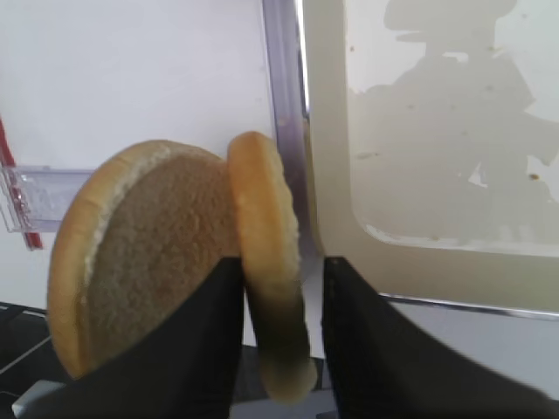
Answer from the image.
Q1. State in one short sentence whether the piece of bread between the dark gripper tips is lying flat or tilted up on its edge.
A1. It is tilted up on its edge.

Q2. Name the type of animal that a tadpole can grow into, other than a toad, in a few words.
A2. A frog

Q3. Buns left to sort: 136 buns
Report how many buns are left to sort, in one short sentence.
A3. There are 136 buns left to sort.

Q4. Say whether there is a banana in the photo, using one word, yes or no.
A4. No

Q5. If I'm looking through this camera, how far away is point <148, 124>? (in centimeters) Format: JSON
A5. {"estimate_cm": 20.0}

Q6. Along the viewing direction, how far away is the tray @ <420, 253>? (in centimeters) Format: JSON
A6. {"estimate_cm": 17.2}

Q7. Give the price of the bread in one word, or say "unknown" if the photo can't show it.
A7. Unknown

